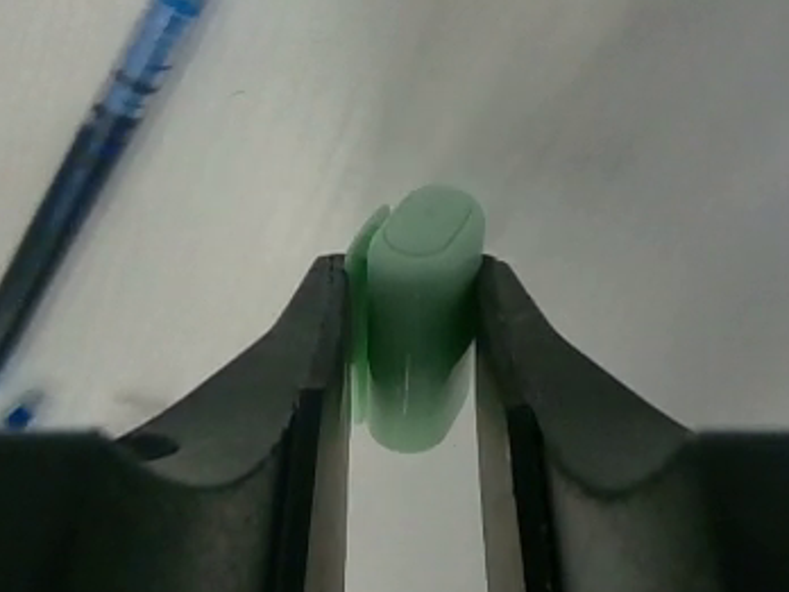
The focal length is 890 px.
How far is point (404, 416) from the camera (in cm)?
13.7
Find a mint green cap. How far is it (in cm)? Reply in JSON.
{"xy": [413, 257], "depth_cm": 12.9}
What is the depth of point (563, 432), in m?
0.076
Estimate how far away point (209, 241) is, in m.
0.188
